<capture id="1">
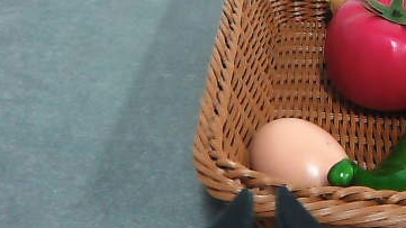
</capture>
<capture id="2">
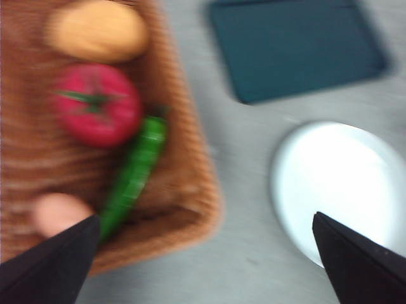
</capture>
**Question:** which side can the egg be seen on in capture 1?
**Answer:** Right

